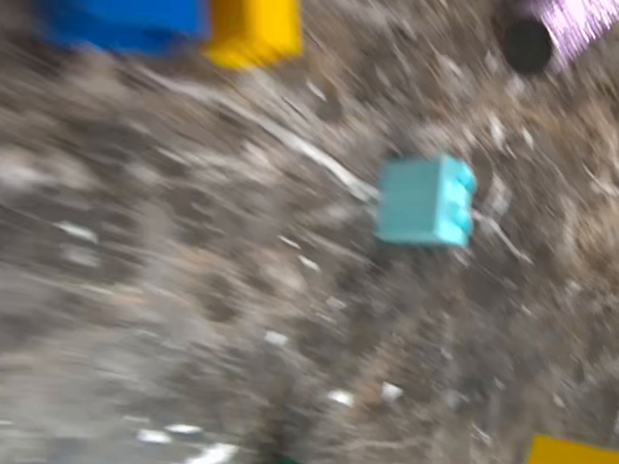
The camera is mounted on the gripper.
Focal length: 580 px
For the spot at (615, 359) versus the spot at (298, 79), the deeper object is the spot at (615, 359).
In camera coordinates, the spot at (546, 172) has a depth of 340 millimeters.
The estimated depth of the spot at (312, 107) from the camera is 241 millimeters.
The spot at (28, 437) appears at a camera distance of 185 millimeters.
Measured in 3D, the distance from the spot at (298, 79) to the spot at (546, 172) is 183 millimeters.
